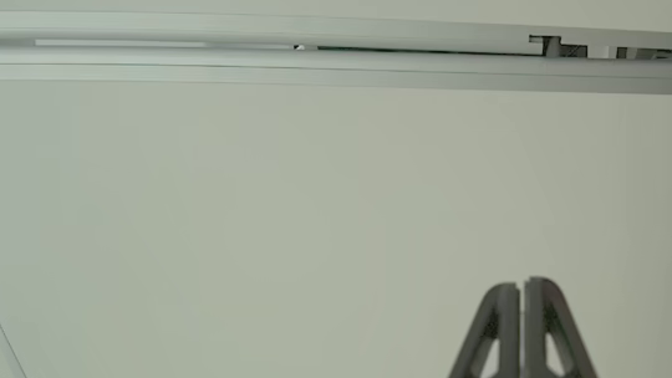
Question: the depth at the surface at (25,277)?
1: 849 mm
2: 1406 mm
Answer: 1

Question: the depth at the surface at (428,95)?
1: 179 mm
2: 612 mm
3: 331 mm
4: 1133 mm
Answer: 2

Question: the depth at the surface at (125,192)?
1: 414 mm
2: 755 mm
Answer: 2

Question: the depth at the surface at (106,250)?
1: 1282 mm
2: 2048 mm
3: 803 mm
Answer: 3

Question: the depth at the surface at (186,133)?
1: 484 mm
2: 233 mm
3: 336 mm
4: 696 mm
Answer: 4

